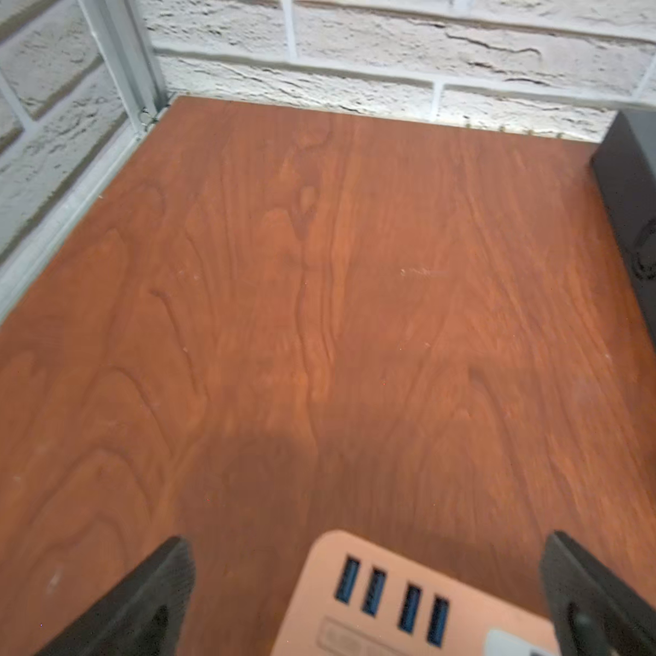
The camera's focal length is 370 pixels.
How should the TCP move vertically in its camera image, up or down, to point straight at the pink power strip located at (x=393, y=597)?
Down
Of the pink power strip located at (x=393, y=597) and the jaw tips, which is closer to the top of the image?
The jaw tips
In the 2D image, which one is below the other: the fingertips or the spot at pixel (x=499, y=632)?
The spot at pixel (x=499, y=632)
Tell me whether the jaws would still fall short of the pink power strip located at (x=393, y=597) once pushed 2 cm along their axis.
No
